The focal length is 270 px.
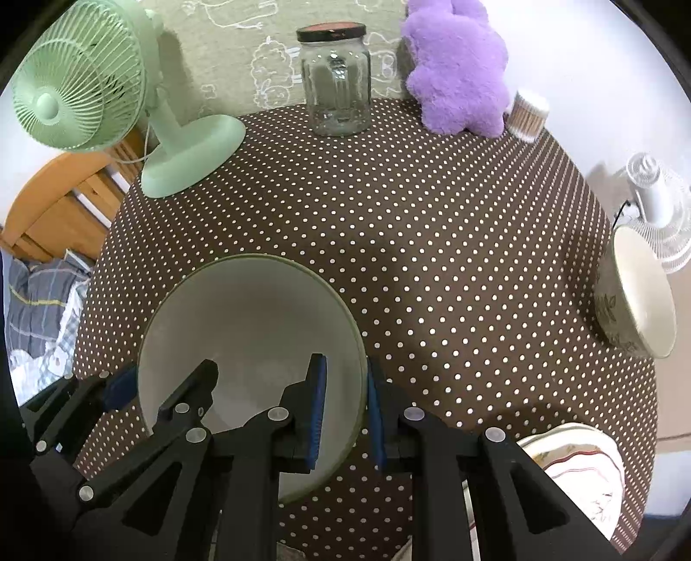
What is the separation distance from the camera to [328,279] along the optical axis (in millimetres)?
203

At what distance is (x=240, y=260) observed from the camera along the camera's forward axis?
0.136 metres

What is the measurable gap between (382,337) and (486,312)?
84 mm

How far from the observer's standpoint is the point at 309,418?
76 mm

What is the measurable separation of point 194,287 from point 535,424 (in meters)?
0.250

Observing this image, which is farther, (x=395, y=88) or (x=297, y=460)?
(x=395, y=88)

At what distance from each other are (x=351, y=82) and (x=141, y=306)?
302 mm

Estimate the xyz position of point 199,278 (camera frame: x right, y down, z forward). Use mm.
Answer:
(-81, -9, 134)

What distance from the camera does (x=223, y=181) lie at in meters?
0.263

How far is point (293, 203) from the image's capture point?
23.6cm

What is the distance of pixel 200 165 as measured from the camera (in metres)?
0.266

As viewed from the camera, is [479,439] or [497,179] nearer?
[479,439]

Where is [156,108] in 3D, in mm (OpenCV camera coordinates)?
(-224, -224, 199)

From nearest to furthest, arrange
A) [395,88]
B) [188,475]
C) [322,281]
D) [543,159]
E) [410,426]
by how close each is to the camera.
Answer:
1. [188,475]
2. [410,426]
3. [322,281]
4. [543,159]
5. [395,88]

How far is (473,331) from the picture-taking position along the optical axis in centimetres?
17.9

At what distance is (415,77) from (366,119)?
0.084 meters

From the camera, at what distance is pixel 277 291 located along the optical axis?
0.137 metres

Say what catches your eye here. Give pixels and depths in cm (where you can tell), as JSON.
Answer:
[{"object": "green-rimmed bowl", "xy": [255, 328], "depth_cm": 14.5}, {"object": "leaf-patterned bowl", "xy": [638, 294]}, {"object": "patterned plate", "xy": [574, 466]}]
